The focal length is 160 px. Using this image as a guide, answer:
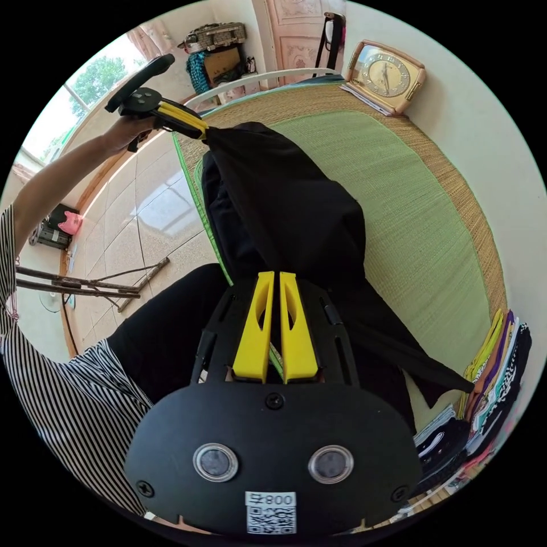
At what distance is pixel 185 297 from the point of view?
0.326 m

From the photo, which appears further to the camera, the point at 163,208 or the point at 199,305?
the point at 163,208

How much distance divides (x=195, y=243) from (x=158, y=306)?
845mm

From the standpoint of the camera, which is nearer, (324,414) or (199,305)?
(324,414)

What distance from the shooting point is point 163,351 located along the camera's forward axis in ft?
0.881

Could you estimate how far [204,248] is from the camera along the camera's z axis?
1.014 m

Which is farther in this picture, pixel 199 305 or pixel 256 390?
pixel 199 305

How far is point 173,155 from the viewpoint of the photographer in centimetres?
110.5

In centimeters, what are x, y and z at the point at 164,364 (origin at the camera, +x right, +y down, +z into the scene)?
(-23.7, 18.2, 25.9)

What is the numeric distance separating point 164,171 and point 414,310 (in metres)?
1.972

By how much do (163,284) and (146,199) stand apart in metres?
0.883

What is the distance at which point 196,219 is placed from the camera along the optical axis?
103.5 centimetres

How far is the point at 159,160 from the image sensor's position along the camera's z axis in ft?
3.653

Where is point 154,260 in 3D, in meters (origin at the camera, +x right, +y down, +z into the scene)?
(-0.964, -0.140, 1.038)

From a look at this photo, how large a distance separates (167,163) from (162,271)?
3.624 feet

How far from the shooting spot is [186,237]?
3.397 ft

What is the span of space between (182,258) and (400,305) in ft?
4.009

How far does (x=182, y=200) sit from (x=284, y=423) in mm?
1442

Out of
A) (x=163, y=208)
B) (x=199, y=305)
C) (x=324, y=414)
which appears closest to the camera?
(x=324, y=414)

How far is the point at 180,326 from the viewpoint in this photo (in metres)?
0.299

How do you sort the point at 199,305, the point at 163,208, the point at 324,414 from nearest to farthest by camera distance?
the point at 324,414 < the point at 199,305 < the point at 163,208

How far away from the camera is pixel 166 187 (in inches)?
42.98

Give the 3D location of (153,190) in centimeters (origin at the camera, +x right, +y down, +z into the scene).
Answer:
(-116.0, -83.1, 110.2)
